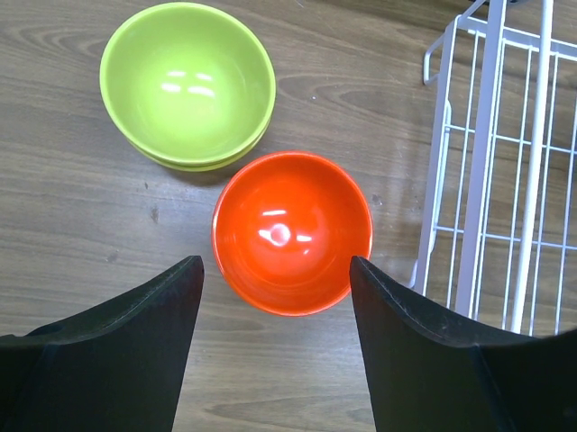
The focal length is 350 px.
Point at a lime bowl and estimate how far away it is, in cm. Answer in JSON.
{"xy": [189, 85], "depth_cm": 26.1}
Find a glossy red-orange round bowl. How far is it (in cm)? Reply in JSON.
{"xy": [291, 222], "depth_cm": 27.1}
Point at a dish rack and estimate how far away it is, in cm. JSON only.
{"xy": [498, 218], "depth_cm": 34.2}
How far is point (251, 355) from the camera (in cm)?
29.6
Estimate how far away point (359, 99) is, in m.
0.322
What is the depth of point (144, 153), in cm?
22.7
